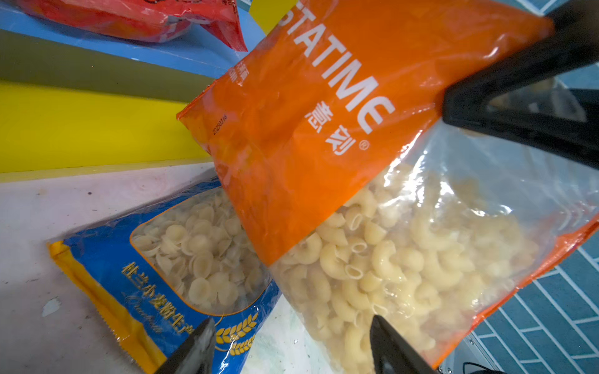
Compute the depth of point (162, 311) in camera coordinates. 17.2 cm
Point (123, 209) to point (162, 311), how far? 12.5 cm
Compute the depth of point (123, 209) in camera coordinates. 23.1 cm
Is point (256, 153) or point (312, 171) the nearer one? point (312, 171)
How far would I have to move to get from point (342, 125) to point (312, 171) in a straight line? 3.0 cm
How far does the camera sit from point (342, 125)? 12.1 cm
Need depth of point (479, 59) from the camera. 9.6 cm
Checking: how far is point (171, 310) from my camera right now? 17.4 cm
